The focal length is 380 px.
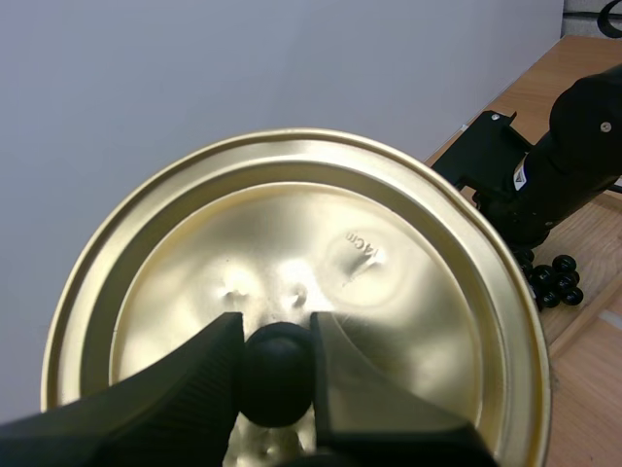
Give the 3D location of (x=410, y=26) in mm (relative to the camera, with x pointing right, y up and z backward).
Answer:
(111, 247, -450)

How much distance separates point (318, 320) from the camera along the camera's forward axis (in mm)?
116

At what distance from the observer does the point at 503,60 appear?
58.9cm

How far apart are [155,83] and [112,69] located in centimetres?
3.4

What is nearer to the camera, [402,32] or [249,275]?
[249,275]

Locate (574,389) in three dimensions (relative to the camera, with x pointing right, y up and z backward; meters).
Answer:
(0.242, -0.148, -0.352)

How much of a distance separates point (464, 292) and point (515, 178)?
21.3cm

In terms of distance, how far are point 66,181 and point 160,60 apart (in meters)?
0.13

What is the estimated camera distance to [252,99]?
38.1cm

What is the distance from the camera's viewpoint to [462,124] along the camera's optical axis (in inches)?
23.88

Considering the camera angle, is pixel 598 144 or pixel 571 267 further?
pixel 571 267

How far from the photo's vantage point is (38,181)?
308 millimetres

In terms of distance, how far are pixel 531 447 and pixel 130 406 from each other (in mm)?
118

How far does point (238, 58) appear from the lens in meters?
0.35

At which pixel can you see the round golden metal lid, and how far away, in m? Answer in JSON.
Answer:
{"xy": [389, 291], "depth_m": 0.138}

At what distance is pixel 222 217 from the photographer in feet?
0.48

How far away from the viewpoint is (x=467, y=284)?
0.13m

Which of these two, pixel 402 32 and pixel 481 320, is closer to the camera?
pixel 481 320
